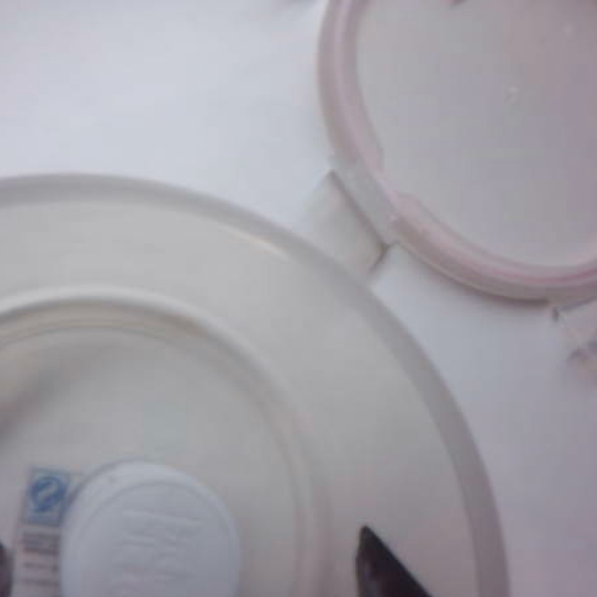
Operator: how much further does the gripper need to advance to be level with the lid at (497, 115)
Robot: I'd say 6.6 in.
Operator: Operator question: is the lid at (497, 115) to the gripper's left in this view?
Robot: no
